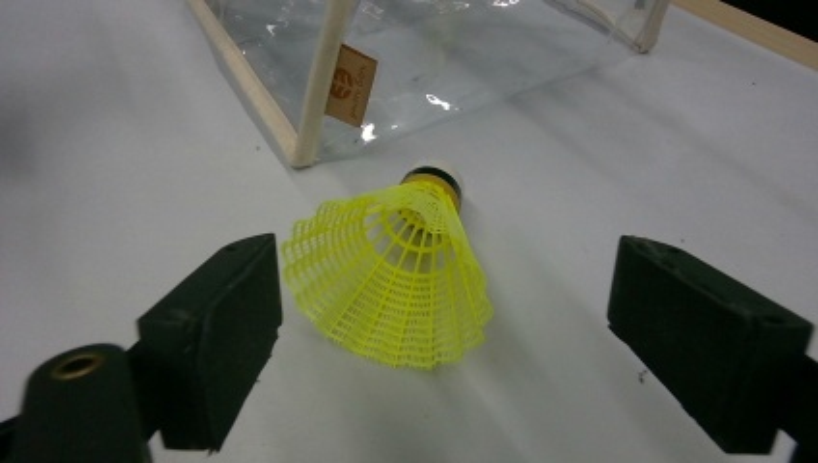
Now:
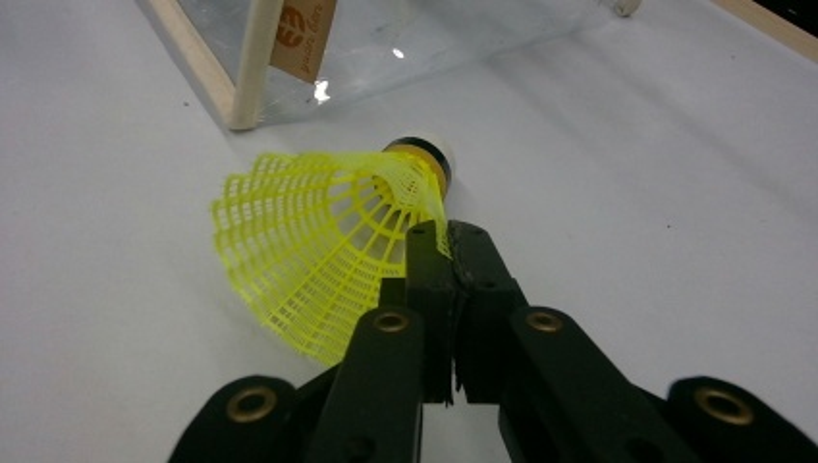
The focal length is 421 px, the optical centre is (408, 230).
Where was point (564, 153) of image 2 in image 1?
[581, 177]
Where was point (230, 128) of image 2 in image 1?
[292, 165]
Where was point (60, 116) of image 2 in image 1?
[165, 162]
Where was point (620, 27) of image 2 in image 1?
[638, 63]
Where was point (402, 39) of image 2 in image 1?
[434, 86]
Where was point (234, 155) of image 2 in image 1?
[295, 187]
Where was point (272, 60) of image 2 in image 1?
[327, 110]
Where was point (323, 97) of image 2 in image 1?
[368, 137]
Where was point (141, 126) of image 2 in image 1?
[224, 167]
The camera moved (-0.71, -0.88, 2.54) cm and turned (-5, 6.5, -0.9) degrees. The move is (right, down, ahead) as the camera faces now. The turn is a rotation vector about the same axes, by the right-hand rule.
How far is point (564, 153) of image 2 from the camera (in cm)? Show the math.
In image 1: (581, 177)
Lens distortion: small
With the camera's turn undone = (581, 177) rotated by (5, -6.5, 0.9) degrees = (531, 144)
Shift in x = 531 - 564 = -33 px
Pixels from centre = 531 - 408 = 123 px
Depth = (focal length * move right - pixels from centre * move ahead) / shift = (421 * (-0.71) - 123 * 2.54) / (-33) = (-298.91 - 312.42) / (-33) = -611.33 / (-33) = 18.5 cm
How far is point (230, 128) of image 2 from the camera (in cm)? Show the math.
In image 1: (292, 165)
Lens distortion: small
With the camera's turn undone = (292, 165) rotated by (5, -6.5, 0.9) degrees = (237, 121)
Shift in x = 237 - 230 = 7 px, too small to triangulate
Depth ≈ 16.1 cm
